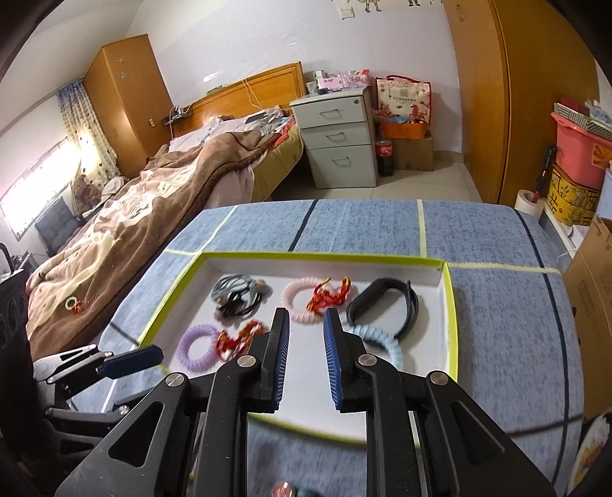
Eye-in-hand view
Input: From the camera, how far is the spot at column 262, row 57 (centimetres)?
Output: About 127.2 centimeters.
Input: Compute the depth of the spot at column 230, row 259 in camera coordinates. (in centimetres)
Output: 27.1 centimeters or so.
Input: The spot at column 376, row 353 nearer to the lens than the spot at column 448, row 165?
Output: Yes.
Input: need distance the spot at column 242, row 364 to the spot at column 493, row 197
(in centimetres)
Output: They're about 115.3 centimeters apart.
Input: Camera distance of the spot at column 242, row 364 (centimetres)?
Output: 7.6 centimeters, roughly.
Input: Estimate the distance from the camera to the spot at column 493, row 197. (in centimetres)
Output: Estimated at 77.2 centimeters.
